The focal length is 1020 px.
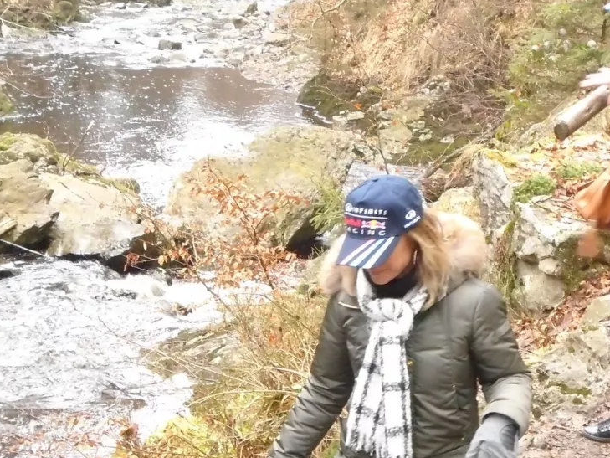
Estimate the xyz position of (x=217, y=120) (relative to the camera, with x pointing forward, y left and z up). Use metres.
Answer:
(19.84, 1.62, 2.05)

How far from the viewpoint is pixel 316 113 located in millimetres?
20260

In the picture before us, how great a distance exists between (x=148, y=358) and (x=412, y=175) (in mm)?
5459

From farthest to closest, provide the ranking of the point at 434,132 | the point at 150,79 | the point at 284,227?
the point at 150,79
the point at 434,132
the point at 284,227

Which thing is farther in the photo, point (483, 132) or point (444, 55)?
point (444, 55)

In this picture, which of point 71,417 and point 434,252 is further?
point 71,417

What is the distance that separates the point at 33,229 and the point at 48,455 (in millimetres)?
5789

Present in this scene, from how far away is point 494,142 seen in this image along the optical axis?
12.8 meters

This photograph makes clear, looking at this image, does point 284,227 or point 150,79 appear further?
point 150,79

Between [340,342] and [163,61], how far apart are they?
78.6ft

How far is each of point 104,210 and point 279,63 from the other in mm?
12948

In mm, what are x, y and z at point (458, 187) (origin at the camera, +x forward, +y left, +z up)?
(11360, -1724, 474)

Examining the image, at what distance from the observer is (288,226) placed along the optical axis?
39.1ft

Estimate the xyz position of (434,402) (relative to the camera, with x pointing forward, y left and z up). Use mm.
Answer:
(3007, -387, -519)

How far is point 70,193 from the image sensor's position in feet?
46.2

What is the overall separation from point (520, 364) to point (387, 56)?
18.3m

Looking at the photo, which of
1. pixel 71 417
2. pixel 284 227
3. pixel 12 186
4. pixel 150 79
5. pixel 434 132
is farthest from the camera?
pixel 150 79

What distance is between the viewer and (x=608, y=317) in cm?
592

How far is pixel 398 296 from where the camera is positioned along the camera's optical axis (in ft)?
9.97

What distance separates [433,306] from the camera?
300 centimetres

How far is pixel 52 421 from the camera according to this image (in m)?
8.90

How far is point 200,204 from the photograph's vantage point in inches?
514

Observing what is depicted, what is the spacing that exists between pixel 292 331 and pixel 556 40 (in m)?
5.96
